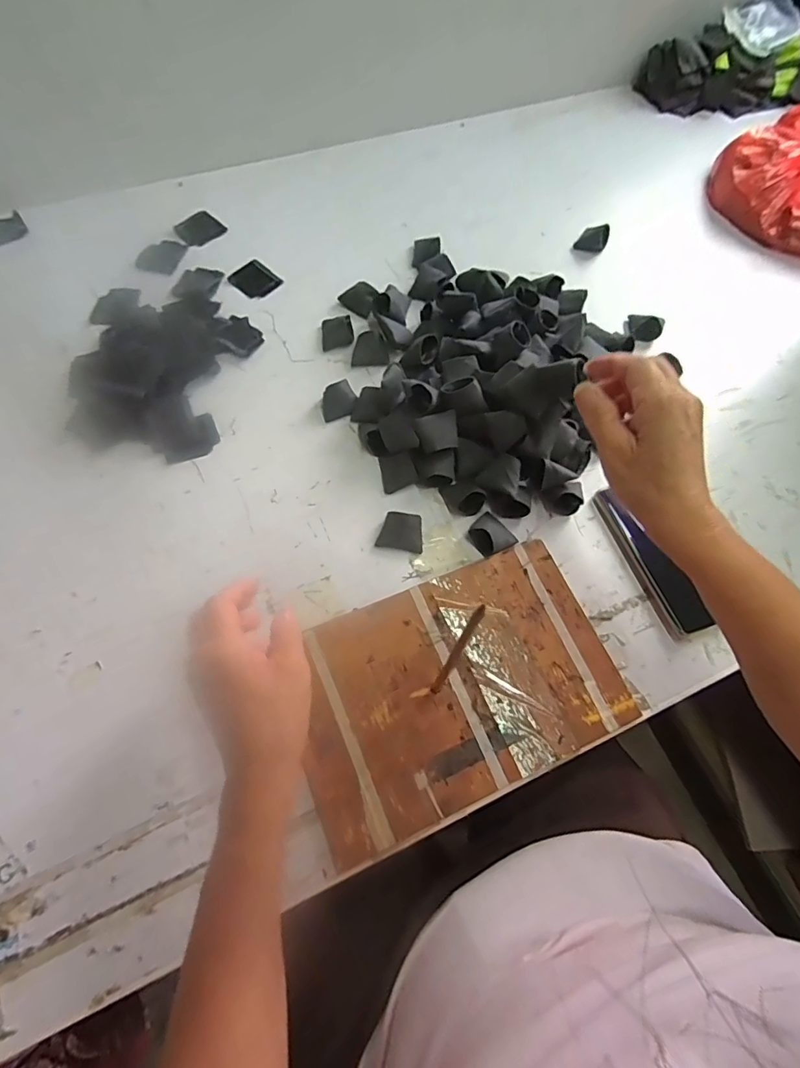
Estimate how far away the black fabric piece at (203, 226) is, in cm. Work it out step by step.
Opposite edges: (180, 239), (218, 219)
Physical size ≈ 5.7 cm
Size in pixels = √((218 - 180)² + (239 - 219)²) = 43 px
Focal length ≈ 490 px
Depth = focal length · physical size / size in pixels = 490 · 5.7 / 43 = 65.0 cm
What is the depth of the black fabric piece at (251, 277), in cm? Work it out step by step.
Opposite edges: (238, 268), (270, 294)
Physical size ≈ 5.1 cm
Size in pixels = √((270 - 238)² + (294 - 268)²) = 41 px
Depth = focal length · physical size / size in pixels = 490 · 5.1 / 41 = 61.0 cm
